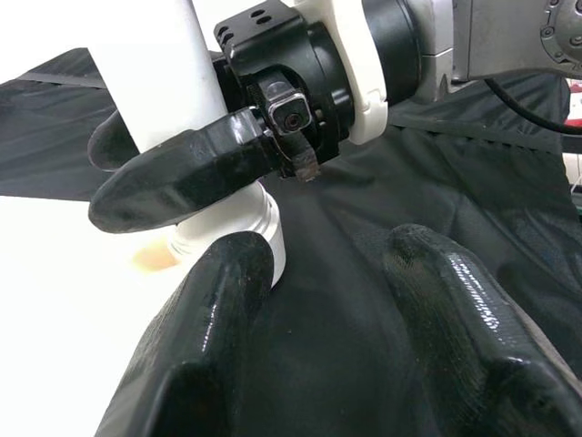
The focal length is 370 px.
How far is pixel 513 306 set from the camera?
0.06 metres

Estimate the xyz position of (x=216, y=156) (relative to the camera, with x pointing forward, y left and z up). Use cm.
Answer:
(10.3, 2.2, 1.7)

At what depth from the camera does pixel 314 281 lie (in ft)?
0.57

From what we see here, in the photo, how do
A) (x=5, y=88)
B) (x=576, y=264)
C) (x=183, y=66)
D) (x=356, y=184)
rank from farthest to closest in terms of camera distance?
(x=5, y=88) > (x=356, y=184) > (x=576, y=264) > (x=183, y=66)

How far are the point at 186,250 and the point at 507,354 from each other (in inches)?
4.54

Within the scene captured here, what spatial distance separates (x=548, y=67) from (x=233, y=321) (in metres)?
0.14

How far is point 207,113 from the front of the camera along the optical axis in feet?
0.37

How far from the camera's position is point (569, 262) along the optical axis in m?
0.16

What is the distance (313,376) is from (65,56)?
1.575 feet

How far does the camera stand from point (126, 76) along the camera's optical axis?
10.4cm

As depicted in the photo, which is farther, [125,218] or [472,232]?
[472,232]

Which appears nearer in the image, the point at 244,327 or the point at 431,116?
the point at 244,327

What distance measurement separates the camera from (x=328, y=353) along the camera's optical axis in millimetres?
147

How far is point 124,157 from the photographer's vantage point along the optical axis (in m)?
0.14

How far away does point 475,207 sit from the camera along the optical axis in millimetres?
194

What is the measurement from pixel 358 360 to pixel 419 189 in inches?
4.25

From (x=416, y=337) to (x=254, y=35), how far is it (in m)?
0.10

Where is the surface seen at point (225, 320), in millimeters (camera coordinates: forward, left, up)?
(63, 12, -18)

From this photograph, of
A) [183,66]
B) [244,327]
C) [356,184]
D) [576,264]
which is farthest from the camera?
[356,184]

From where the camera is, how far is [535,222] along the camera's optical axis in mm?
181

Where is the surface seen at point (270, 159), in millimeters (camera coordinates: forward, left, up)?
(114, 7, 18)

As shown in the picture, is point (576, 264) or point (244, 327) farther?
point (576, 264)

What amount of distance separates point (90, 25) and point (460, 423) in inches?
4.93
